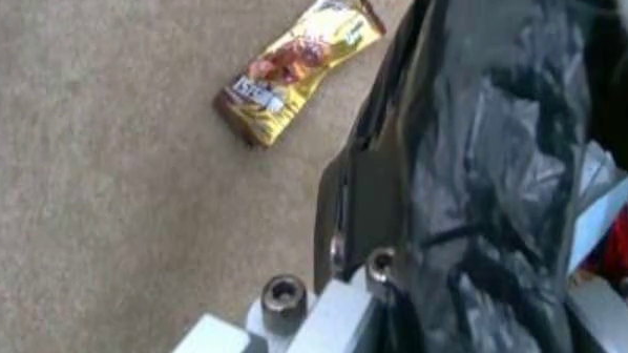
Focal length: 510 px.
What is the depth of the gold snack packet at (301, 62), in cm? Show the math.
Physical size ≈ 19.3 cm
Edges: (234, 128), (365, 0)
Size in the image = √((365 - 234)² + (128 - 0)²) = 183 px
Depth = focal length · physical size / size in the image = 510 · 19.3 / 183 = 53.8 cm
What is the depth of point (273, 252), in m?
0.527
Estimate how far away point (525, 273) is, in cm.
7.2
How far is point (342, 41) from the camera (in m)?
0.598
